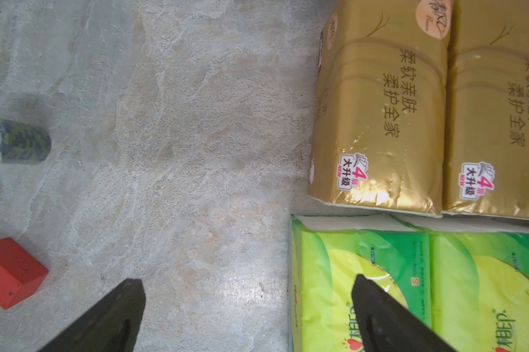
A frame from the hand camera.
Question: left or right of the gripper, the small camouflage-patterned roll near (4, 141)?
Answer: left

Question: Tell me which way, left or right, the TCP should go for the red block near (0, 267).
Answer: left

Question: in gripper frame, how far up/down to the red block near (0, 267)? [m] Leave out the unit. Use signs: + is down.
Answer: 0.093

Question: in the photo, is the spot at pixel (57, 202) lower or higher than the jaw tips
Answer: Higher

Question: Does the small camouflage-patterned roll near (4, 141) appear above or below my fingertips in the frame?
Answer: Above

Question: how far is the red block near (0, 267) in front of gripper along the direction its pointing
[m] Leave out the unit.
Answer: 0.082

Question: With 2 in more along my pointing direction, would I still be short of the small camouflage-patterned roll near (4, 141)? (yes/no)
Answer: Yes

